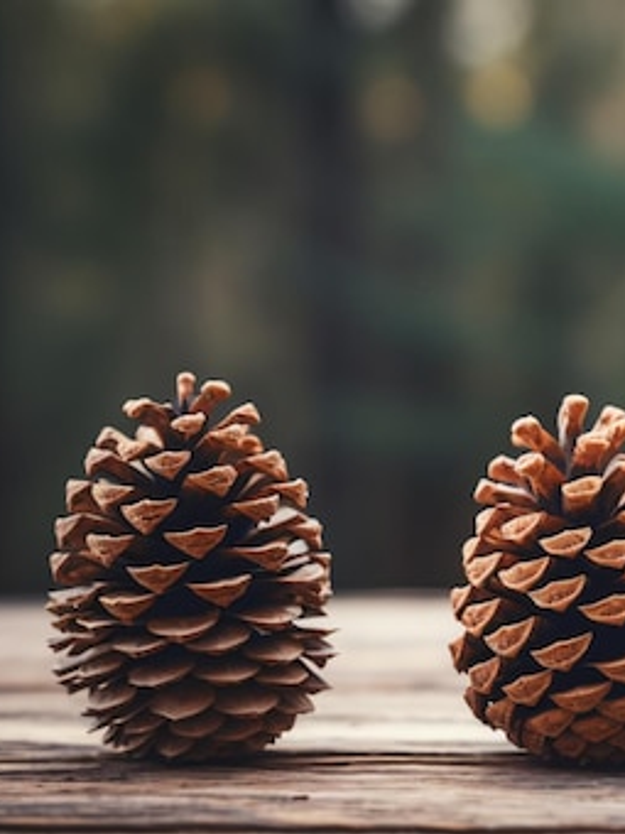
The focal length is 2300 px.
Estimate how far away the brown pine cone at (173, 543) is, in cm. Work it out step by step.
Endpoints: (187, 372), (187, 759)
Actual size ≈ 7.8 cm
Size in the image = 759 - 372 = 387 px
Depth = focal length * actual size / size in the image = 2300 * 7.8 / 387 = 46.4 cm
